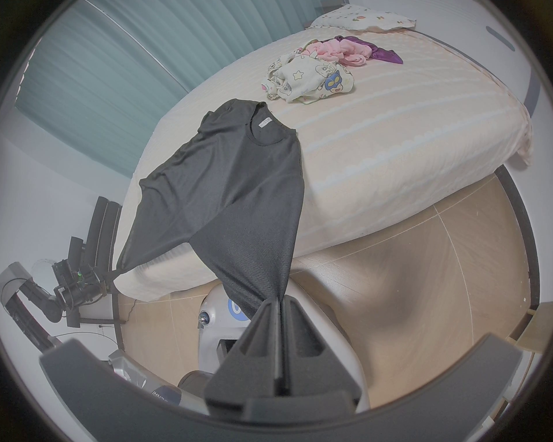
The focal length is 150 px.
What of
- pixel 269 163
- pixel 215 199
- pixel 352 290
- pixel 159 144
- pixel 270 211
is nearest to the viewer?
pixel 270 211

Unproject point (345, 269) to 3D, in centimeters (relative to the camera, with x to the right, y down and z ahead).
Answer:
(26.8, 18.9, 53.8)

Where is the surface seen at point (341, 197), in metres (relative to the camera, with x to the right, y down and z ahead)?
(0.099, -0.035, 0.218)

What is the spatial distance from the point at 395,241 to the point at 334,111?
0.52 meters

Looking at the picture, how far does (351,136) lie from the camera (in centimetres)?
22.2

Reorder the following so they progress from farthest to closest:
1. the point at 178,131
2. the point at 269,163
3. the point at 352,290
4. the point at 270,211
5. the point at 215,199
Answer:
1. the point at 178,131
2. the point at 352,290
3. the point at 215,199
4. the point at 269,163
5. the point at 270,211

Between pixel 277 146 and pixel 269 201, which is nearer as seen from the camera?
pixel 269 201

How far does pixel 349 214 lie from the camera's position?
0.767ft

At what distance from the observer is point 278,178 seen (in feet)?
0.73

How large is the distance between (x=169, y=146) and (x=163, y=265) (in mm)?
540

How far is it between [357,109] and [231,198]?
30.2 cm

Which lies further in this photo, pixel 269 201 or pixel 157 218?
pixel 157 218

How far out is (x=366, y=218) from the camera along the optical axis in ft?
0.81

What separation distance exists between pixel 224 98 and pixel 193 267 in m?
0.63

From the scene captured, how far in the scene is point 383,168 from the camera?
19.5cm

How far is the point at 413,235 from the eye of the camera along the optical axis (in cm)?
46.4

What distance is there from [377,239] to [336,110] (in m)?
0.48

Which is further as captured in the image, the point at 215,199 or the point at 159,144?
the point at 159,144

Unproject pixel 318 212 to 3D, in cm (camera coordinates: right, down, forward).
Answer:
(6.6, -1.3, 23.2)

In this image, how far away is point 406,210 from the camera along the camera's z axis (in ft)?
0.83

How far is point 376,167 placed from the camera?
19.8 centimetres

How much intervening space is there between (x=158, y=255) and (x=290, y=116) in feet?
1.51

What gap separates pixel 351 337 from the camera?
442 mm
